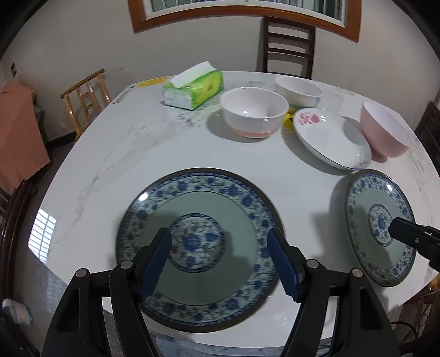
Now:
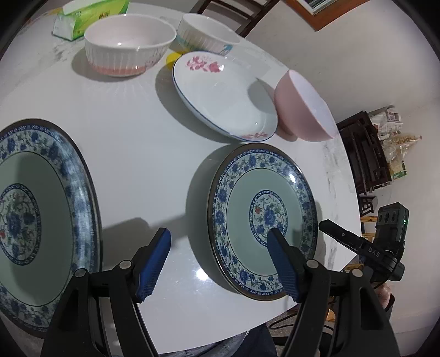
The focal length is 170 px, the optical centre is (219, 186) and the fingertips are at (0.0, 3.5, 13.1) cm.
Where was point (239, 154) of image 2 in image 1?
[354, 180]
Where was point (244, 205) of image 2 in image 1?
[364, 216]
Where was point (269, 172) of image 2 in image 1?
[375, 190]
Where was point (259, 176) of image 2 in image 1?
[369, 194]
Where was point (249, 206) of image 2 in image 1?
[367, 217]
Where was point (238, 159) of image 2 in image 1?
[354, 184]
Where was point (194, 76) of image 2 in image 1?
[306, 129]
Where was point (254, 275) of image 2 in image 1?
[376, 267]
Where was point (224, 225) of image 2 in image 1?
[354, 229]
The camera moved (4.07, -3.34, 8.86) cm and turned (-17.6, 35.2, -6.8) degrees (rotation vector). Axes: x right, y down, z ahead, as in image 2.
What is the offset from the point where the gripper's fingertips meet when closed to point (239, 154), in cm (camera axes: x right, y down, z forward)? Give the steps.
In image 1: (354, 180)
Lens distortion: too large to triangulate
Estimated depth ≈ 19.6 cm
Right of the camera = (x − centre x) × depth / focal length = (239 − 219) × 19.6 / 170 = 2.3 cm
Down from the camera = (y − centre y) × depth / focal length = (154 − 186) × 19.6 / 170 = -3.7 cm
Offset = (right, down, depth) − fingertips = (2.3, -3.7, 19.6) − (0.0, 3.5, 13.1) = (2.3, -7.2, 6.5) cm
If I closed now, would that point be between the fingertips? no
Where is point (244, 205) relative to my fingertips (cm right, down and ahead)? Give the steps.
In image 1: (364, 216)
Lens distortion: too large to triangulate
Estimated depth ≈ 19.5 cm
Right of the camera ≈ 3.0 cm
Down from the camera ≈ 2.3 cm
Offset = (right, down, depth) − fingertips = (3.0, 2.3, 19.5) − (0.0, 3.5, 13.1) = (3.0, -1.2, 6.4) cm
If I closed now, would that point be between the fingertips? no
